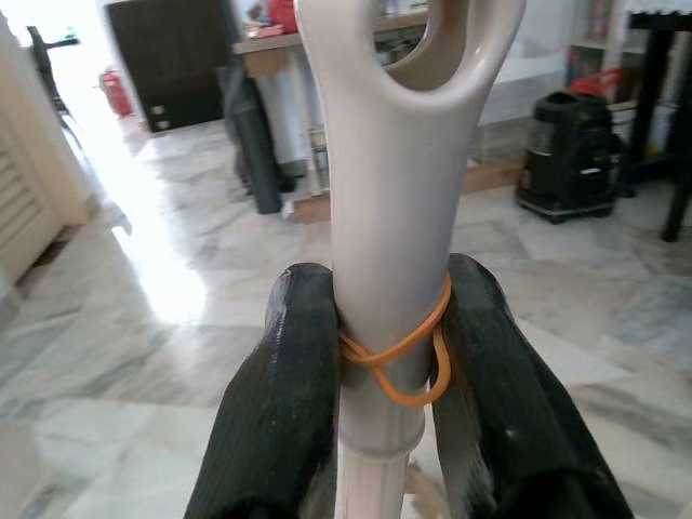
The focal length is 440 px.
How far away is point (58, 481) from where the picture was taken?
967mm

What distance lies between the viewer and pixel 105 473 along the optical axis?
968mm

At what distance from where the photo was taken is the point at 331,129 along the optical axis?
64 mm

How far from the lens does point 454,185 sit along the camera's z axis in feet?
0.222

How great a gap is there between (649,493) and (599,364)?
0.910 ft

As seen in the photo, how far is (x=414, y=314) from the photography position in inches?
2.93

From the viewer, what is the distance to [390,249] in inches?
2.67

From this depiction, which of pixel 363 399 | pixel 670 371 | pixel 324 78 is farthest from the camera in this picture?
pixel 670 371

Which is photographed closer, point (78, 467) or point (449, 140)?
point (449, 140)

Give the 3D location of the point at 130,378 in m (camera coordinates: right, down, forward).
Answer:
(-0.590, 0.332, 1.196)

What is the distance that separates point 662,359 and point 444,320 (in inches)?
46.89

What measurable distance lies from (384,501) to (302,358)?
0.082m

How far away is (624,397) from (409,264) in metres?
1.102

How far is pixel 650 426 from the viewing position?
2.945 ft

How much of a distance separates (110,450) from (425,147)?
119.3 centimetres

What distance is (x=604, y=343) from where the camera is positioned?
1.066 metres

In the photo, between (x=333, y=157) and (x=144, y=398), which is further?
(x=144, y=398)

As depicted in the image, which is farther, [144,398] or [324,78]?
[144,398]

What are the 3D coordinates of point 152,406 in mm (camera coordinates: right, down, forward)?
(-487, 374, 1103)

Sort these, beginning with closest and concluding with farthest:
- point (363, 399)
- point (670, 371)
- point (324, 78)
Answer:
point (324, 78)
point (363, 399)
point (670, 371)

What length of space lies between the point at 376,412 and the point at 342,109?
0.061 metres

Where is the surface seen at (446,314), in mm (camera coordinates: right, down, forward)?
(17, 10, 76)

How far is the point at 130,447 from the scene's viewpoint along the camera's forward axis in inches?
39.90
